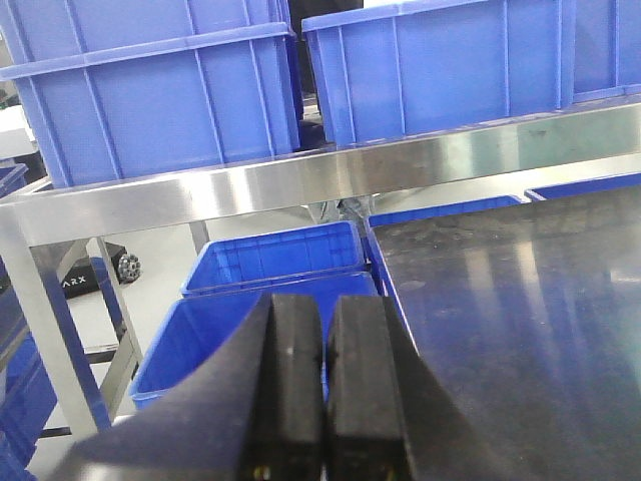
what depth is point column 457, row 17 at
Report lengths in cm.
~60.2 cm

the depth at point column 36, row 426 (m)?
~1.138 m

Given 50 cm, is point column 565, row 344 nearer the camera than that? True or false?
true

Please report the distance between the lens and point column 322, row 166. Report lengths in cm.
~59.9 cm

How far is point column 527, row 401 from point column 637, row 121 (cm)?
~43.0 cm

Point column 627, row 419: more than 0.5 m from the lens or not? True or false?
false

